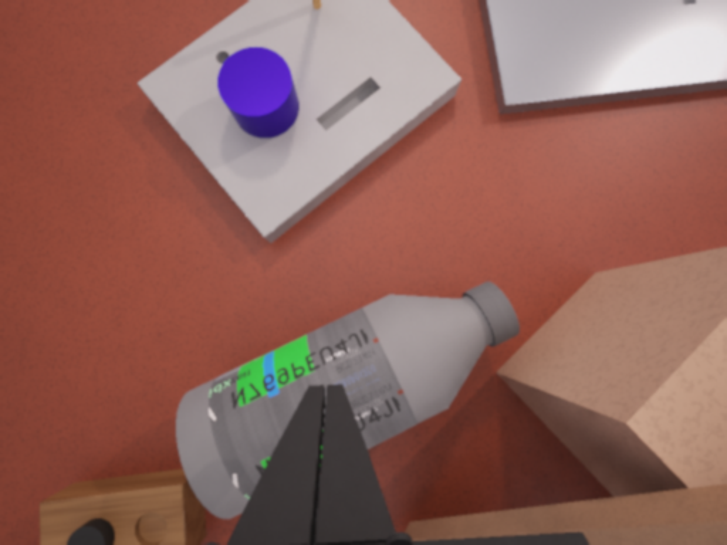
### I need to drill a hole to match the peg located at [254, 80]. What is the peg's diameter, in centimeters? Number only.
3.8

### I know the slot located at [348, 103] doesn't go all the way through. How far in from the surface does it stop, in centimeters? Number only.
0.9

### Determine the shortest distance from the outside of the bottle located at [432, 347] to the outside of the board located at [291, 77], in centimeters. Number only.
5.9

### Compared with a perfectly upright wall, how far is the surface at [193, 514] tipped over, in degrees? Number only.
0

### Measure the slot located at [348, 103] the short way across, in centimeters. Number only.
0.9

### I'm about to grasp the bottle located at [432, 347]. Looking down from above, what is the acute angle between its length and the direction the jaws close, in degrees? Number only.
23

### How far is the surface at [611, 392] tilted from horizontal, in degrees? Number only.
90

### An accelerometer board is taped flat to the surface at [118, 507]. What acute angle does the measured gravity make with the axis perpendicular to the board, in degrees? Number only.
0

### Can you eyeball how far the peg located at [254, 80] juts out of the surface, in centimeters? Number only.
2.4

